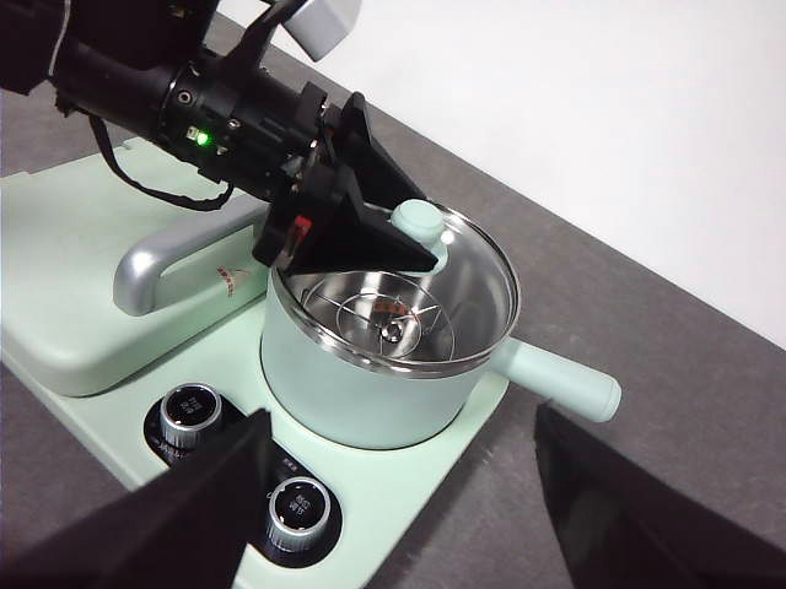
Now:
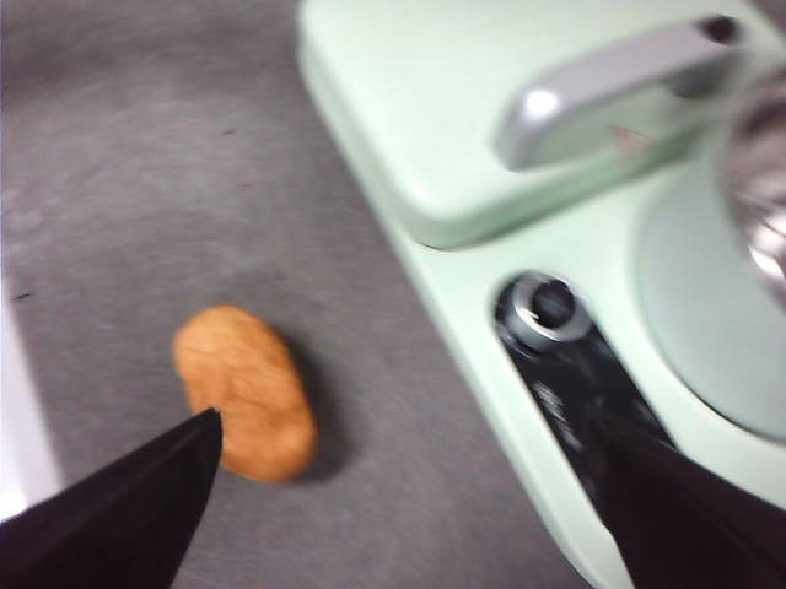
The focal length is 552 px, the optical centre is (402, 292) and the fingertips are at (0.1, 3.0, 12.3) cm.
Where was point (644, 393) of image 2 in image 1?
[286, 448]
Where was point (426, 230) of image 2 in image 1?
[69, 382]
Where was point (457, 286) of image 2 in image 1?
[109, 421]
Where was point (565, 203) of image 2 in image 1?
[202, 331]
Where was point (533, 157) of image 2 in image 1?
[151, 302]
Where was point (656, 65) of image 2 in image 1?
[224, 222]
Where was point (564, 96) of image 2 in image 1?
[154, 250]
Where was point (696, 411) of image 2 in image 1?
[324, 447]
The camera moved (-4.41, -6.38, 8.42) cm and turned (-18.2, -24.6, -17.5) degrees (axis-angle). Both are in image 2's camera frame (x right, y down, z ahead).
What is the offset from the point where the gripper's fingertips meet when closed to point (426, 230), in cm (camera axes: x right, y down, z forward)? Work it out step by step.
Same point in image 1: (69, 382)
Lens distortion: small
Corrected for the turn = (69, 382) rotated by (18.2, 24.6, 17.5) degrees = (349, 146)
Shift in y = 146 - 230 = -84 px
Pixels from centre = 146 - 292 = -146 px
Depth = (focal length · move down - pixels from centre · move ahead) / shift = (552 · (-6.38) - (-146) · 8.42) / (-84) = (-3521.76 - (-1229.32)) / (-84) = -2292.44 / (-84) = 27.3 cm
Right of the camera = (x - centre x) · depth / focal length = (426 - 402) · 27.3 / 552 = 1.2 cm
Down from the camera = (y - centre y) · depth / focal length = (230 - 292) · 27.3 / 552 = -3.1 cm
Offset = (right, down, depth) - fingertips = (1.2, -3.1, 27.3) - (0.1, 3.0, 12.3) = (1.1, -6.1, 15.0) cm
Between the fingers? no
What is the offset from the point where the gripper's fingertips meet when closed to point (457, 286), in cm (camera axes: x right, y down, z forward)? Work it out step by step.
Same point in image 1: (109, 421)
Lens distortion: small
Corrected for the turn = (109, 421) rotated by (18.2, 24.6, 17.5) degrees = (372, 190)
Shift in y = 190 - 286 = -96 px
Pixels from centre = 190 - 292 = -102 px
Depth = (focal length · move down - pixels from centre · move ahead) / shift = (552 · (-6.38) - (-102) · 8.42) / (-96) = (-3521.76 - (-858.84)) / (-96) = -2662.92 / (-96) = 27.7 cm
Right of the camera = (x - centre x) · depth / focal length = (457 - 402) · 27.7 / 552 = 2.8 cm
Down from the camera = (y - centre y) · depth / focal length = (286 - 292) · 27.7 / 552 = -0.3 cm
Offset = (right, down, depth) - fingertips = (2.8, -0.3, 27.7) - (0.1, 3.0, 12.3) = (2.7, -3.3, 15.4) cm
Between the fingers? no
